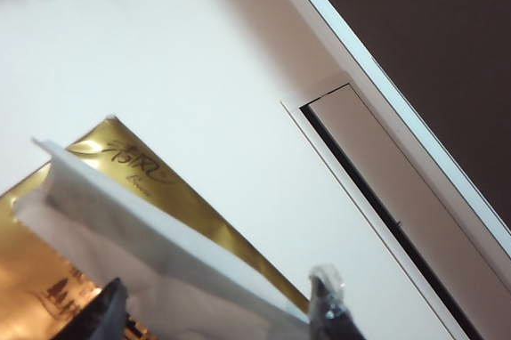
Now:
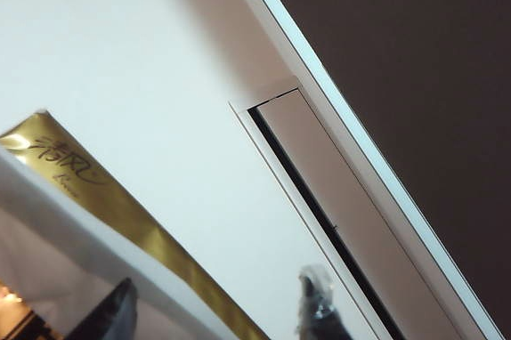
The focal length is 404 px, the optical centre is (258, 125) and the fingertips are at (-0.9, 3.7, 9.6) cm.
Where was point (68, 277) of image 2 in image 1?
[148, 271]
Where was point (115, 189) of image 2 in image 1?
[183, 188]
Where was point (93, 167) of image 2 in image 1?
[162, 168]
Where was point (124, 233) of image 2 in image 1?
[196, 228]
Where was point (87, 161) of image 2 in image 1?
[156, 162]
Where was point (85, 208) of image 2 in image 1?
[158, 207]
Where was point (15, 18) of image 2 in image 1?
[78, 34]
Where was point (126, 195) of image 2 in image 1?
[194, 194]
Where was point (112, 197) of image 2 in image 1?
[181, 195]
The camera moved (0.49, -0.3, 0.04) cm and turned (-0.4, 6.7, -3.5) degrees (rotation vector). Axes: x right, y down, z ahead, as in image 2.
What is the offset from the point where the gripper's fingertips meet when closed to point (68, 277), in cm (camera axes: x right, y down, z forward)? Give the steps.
Match in image 1: (148, 271)
Lens distortion: small
Without the rotation = (148, 271) rotated by (0.4, -6.7, 3.5) degrees = (87, 265)
Shift in x = 87 - 68 = 19 px
Pixels from centre = 87 - 258 = -171 px
Depth = (focal length * move right - pixels from centre * move ahead) / shift = (404 * 0.49 - (-171) * 0.04) / 19 = (197.96 - (-6.84)) / 19 = 204.8 / 19 = 10.8 cm
Right of the camera = (x - centre x) * depth / focal length = (68 - 258) * 10.8 / 404 = -5.1 cm
Down from the camera = (y - centre y) * depth / focal length = (277 - 125) * 10.8 / 404 = 4.1 cm
Offset = (right, down, depth) - fingertips = (-5.1, 4.1, 10.8) - (-0.9, 3.7, 9.6) = (-4.2, 0.4, 1.2) cm
Between the fingers? maybe
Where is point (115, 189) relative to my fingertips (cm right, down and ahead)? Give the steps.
Match in image 1: (183, 188)
Lens distortion: small
Without the rotation = (183, 188) rotated by (0.4, -6.7, 3.5) degrees = (129, 181)
Shift in x = 129 - 115 = 14 px
Pixels from centre = 129 - 258 = -129 px
Depth = (focal length * move right - pixels from centre * move ahead) / shift = (404 * 0.49 - (-129) * 0.04) / 14 = (197.96 - (-5.16)) / 14 = 203.12 / 14 = 14.5 cm
Right of the camera = (x - centre x) * depth / focal length = (115 - 258) * 14.5 / 404 = -5.1 cm
Down from the camera = (y - centre y) * depth / focal length = (189 - 125) * 14.5 / 404 = 2.3 cm
Offset = (right, down, depth) - fingertips = (-5.1, 2.3, 14.5) - (-0.9, 3.7, 9.6) = (-4.2, -1.4, 4.9) cm
Between the fingers? no
